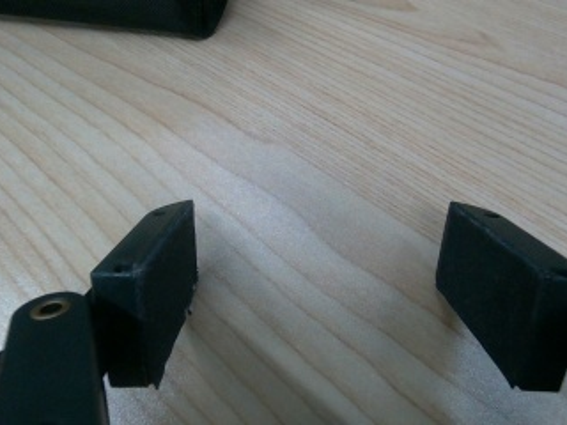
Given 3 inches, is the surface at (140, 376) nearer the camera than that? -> yes
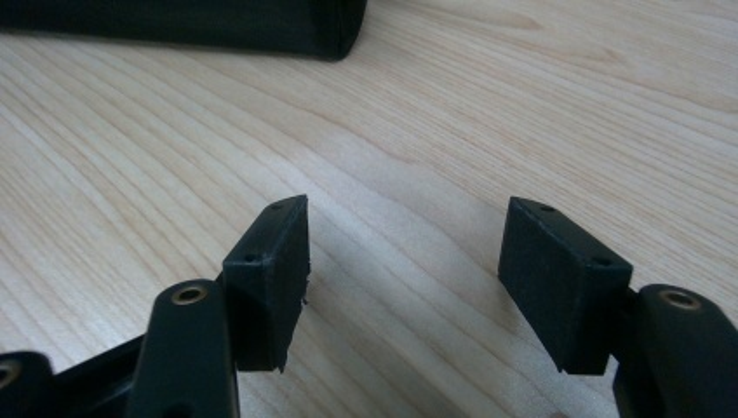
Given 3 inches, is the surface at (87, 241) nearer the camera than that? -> no
